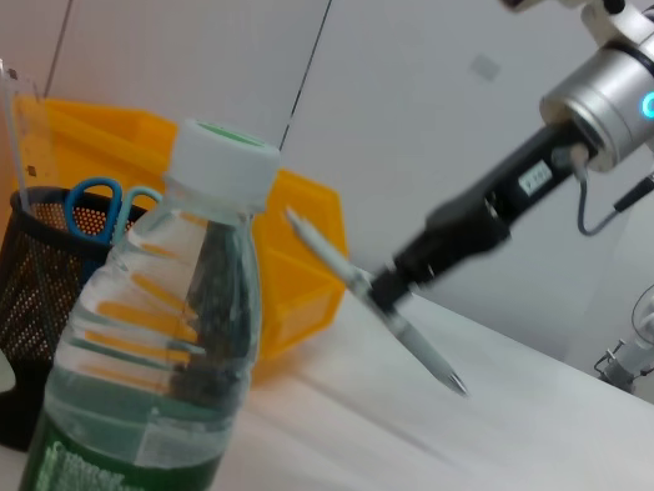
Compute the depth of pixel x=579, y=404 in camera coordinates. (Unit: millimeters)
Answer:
roughly 686 millimeters
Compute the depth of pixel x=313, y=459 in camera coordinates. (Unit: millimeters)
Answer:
roughly 431 millimeters
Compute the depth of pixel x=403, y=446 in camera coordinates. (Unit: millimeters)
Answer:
roughly 484 millimeters
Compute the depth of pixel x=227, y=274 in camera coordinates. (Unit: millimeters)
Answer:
roughly 225 millimeters
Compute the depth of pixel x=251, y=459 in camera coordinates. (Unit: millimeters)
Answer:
roughly 409 millimeters
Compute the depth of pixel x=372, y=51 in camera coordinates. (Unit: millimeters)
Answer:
roughly 885 millimeters
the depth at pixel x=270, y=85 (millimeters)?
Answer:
roughly 846 millimeters
